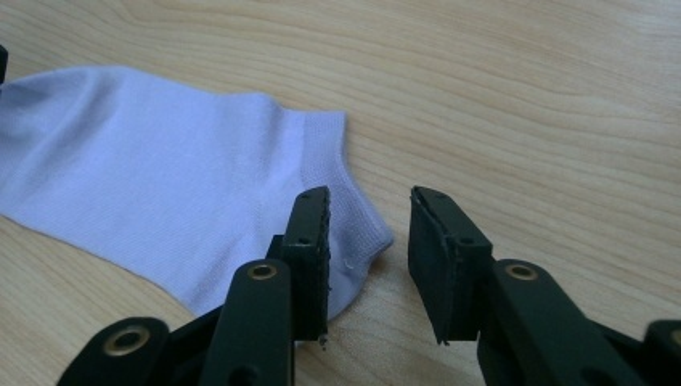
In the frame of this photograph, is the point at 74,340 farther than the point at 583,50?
No

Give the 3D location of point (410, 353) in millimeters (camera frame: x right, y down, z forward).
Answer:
(21, 48, 105)

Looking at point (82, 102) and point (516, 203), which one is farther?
point (82, 102)

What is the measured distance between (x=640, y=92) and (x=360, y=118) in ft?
0.38

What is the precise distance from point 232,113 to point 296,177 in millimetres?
44

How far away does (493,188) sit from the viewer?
12.8cm

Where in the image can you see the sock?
[161, 193]

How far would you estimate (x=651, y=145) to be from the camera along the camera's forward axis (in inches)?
5.16

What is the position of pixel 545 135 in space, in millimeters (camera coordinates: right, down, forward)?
(81, -22, 137)

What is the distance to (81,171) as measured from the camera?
0.14 metres

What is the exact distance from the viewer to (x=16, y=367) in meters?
0.11

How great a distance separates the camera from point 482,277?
0.07 metres

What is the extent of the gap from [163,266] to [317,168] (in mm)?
64

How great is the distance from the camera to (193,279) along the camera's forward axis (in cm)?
11.8

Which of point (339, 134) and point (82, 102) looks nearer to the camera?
point (339, 134)

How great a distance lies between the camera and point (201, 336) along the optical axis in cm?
6.4

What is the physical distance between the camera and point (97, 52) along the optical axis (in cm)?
18.1
